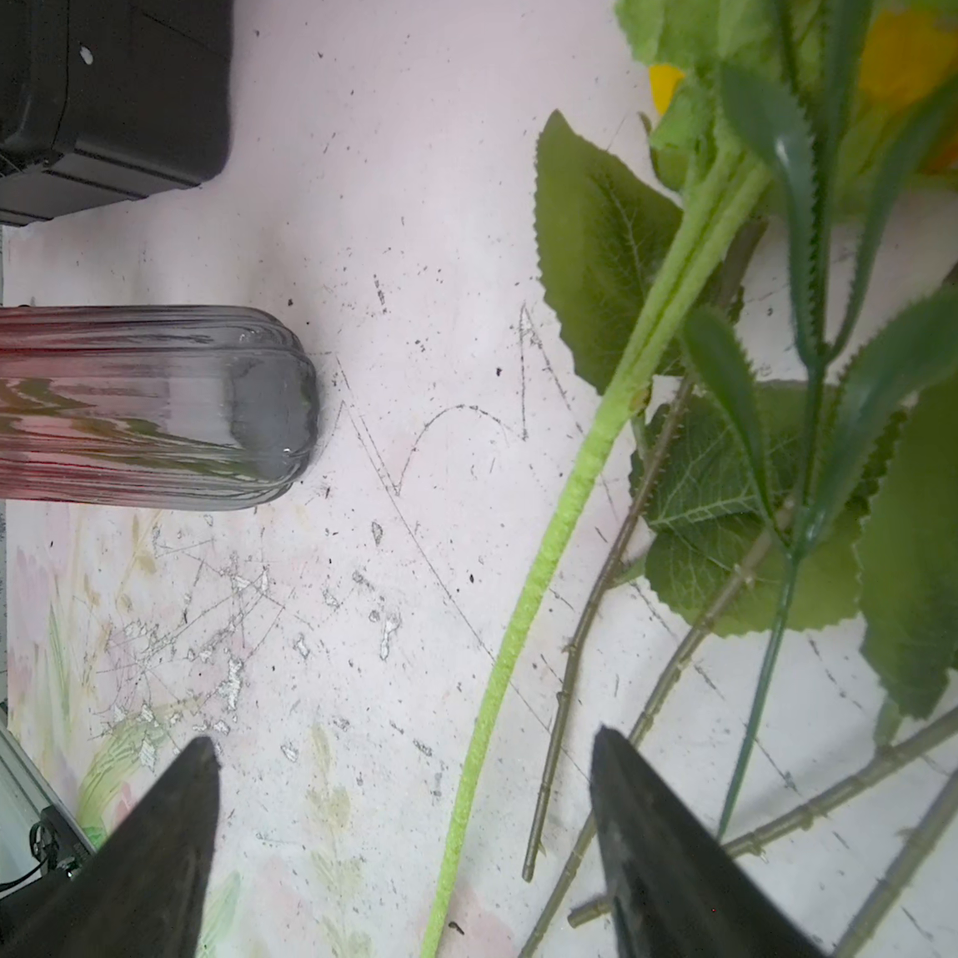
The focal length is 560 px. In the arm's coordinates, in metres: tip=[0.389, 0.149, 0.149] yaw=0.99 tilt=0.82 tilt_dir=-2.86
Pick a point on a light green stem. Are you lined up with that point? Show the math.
Light green stem: pixel (548, 547)
Going straight down, the gripper lands at: (638, 609)
Error right in the image ≈ -0.008 m
Error up in the image ≈ 0.026 m
Image right, in the arm's axes = (cos(yaw), sin(yaw)) = (cos(0.99), sin(0.99)) = (0.549, 0.836)
Image up, in the arm's axes = (-sin(yaw), cos(yaw)) = (-0.836, 0.549)
Move = error right · image right + error up · image up = -0.008 · (0.549, 0.836) + 0.026 · (-0.836, 0.549) = (-0.026, 0.008) m
New position = tip + move = (0.389, 0.149) + (-0.026, 0.008) = (0.363, 0.157) m
Distance to move = √((-0.026)² + 0.008²) = 0.027 m
Lined up (within 0.02 m)? 0.027 ≥ 0.02, so no
